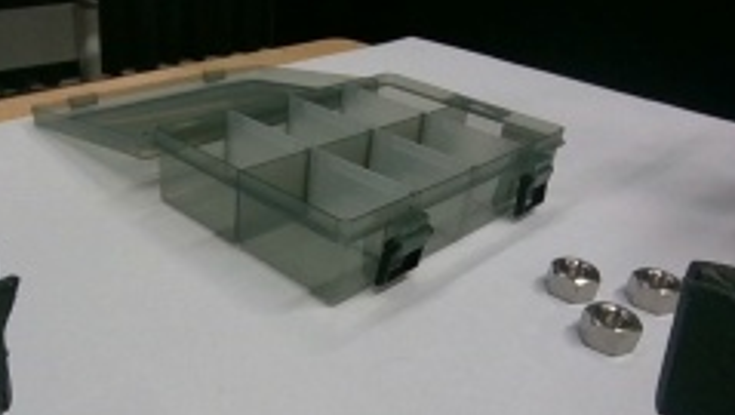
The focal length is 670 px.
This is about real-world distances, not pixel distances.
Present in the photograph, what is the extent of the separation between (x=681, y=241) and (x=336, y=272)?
8.41 inches

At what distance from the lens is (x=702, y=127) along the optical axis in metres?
0.581

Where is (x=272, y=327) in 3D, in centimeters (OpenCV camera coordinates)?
(-3.9, 4.9, 26.6)

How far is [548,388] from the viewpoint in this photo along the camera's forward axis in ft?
0.856

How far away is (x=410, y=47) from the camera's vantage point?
0.709m

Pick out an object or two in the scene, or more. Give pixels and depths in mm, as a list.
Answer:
- nuts (610, 333): 283 mm

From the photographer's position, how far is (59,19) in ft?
5.796

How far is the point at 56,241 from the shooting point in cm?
29.8

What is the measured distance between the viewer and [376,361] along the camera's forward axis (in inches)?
10.19

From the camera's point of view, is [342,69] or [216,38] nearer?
[342,69]

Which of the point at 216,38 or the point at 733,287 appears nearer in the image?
the point at 733,287

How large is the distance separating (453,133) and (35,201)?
0.836 feet

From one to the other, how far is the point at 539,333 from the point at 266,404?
0.127 m

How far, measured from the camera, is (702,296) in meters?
0.090

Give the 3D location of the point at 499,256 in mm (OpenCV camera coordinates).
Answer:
(65, 25, 345)

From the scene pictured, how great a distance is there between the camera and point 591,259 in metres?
0.357

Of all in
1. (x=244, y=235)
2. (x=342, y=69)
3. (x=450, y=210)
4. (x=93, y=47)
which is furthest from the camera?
(x=93, y=47)

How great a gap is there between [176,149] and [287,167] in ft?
0.180
